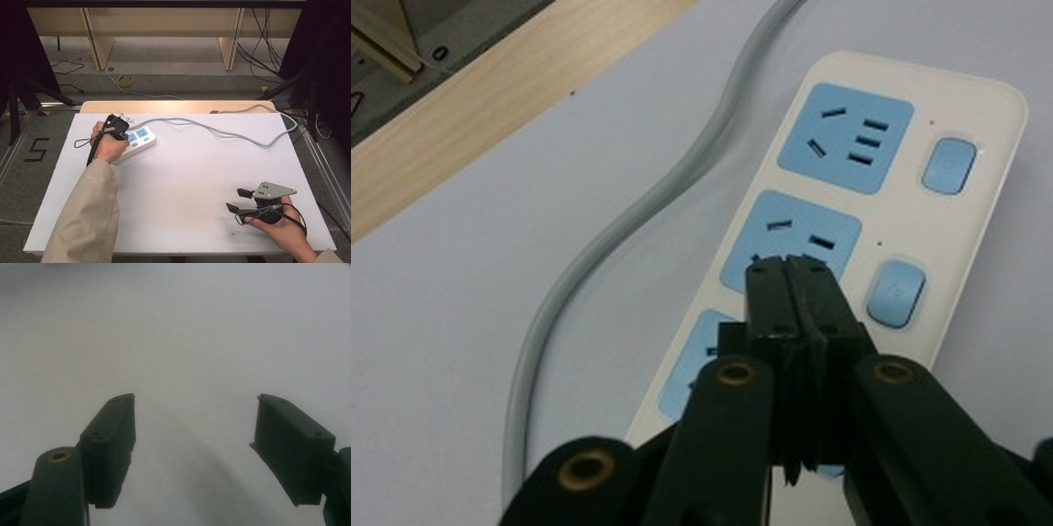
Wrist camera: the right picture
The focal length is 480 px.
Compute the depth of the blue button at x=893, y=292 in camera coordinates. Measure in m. The blue button at x=893, y=292 sits about 0.126 m away.
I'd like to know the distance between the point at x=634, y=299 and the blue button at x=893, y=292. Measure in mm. Best guess: 101 mm.
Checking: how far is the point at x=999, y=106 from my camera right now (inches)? Somewhere near 5.3 in.
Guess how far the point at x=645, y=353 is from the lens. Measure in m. I'd estimate 0.181 m.
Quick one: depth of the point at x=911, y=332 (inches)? It's about 4.9 in away.
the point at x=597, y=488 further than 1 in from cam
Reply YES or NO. YES
